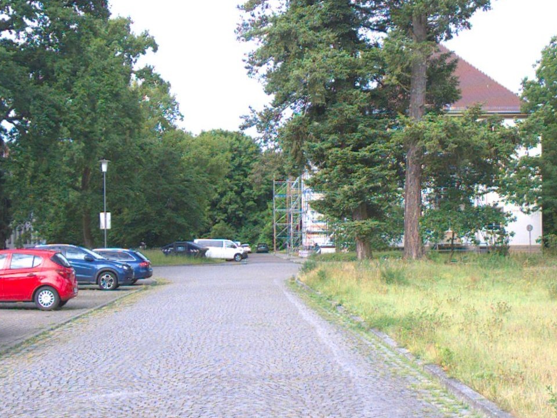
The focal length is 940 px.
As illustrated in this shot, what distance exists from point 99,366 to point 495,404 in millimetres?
5673

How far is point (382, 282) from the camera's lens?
29435 mm

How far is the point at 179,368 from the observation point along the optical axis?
11934 mm

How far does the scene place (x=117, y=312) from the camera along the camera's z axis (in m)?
23.0

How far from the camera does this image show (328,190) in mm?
46100

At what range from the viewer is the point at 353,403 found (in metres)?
9.38

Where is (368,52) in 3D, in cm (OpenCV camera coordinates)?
(451, -752, 4761)

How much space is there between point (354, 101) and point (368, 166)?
3189 mm

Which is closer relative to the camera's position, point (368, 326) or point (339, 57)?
point (368, 326)

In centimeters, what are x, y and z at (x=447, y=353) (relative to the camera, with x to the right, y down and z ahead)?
(200, 163, 1107)

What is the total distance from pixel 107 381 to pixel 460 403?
4100mm

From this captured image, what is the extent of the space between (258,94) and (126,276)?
17.0 m

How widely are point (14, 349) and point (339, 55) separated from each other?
33695 millimetres

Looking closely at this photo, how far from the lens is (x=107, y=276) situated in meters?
33.8

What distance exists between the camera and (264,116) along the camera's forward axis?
50435 millimetres

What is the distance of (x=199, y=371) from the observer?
1153 centimetres

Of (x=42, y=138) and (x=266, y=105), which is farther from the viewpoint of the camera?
(x=42, y=138)

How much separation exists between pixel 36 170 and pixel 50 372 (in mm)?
43472

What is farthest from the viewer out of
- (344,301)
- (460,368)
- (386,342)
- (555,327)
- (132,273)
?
(132,273)

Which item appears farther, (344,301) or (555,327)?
(344,301)

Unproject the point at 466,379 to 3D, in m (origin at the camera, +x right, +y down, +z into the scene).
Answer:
(2.07, 1.78, 10.27)

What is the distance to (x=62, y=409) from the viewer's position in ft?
30.9

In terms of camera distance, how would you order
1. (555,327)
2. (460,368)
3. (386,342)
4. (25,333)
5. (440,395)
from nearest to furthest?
1. (440,395)
2. (460,368)
3. (386,342)
4. (555,327)
5. (25,333)
